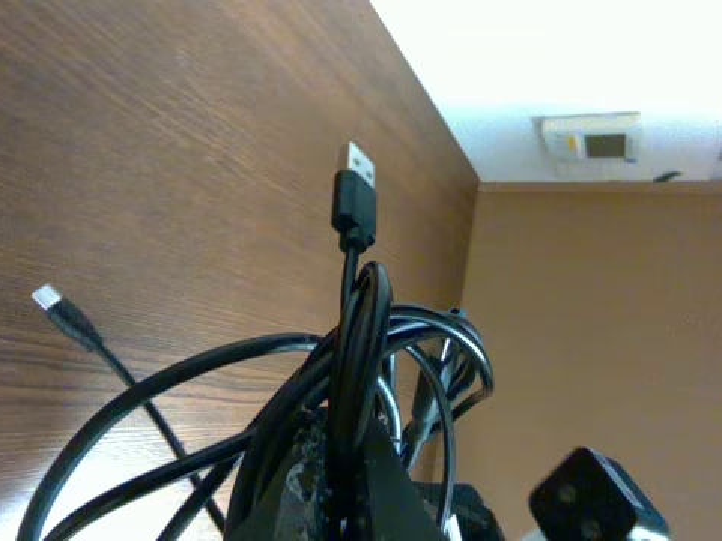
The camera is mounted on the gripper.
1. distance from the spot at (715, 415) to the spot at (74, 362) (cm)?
Going straight from the spot at (715, 415) to the spot at (74, 362) covers 85.5 centimeters.
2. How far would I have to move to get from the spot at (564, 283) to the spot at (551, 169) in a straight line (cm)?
The Euclidean distance from the spot at (564, 283) to the spot at (551, 169) measures 20.1 centimeters.
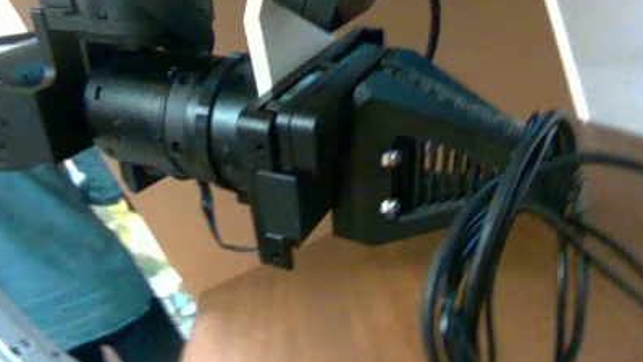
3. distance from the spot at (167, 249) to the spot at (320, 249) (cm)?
Going straight from the spot at (167, 249) to the spot at (320, 249) covers 28.9 centimeters.
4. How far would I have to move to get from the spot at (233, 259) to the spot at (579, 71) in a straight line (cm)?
The Euclidean distance from the spot at (233, 259) to the spot at (579, 71) measures 71.1 centimeters.
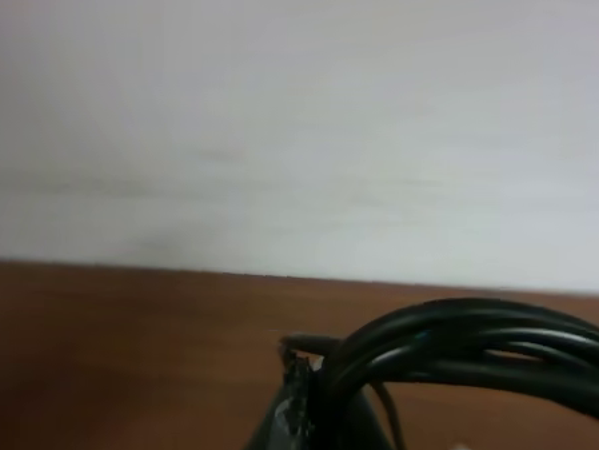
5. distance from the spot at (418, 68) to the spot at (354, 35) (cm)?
Going straight from the spot at (418, 68) to the spot at (354, 35) covers 6.2 centimeters.
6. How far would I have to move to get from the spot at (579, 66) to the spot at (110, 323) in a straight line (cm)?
The Euclidean distance from the spot at (579, 66) to the spot at (110, 323) measures 54.8 centimeters.
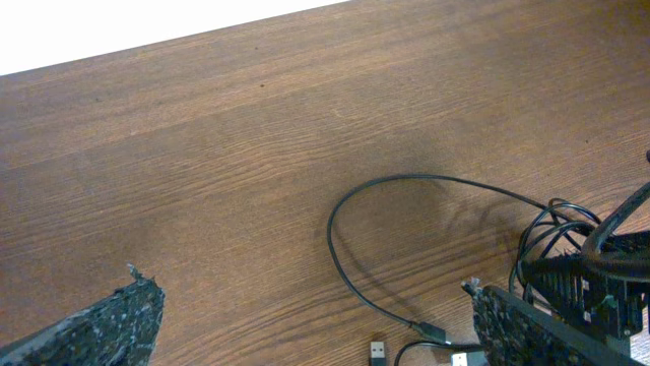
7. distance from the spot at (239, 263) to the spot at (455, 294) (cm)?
Going straight from the spot at (239, 263) to the spot at (455, 294) covers 20.6 centimeters.
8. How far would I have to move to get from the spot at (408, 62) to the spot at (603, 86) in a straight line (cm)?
The Euclidean distance from the spot at (408, 62) to the spot at (603, 86) measures 26.6 centimeters.
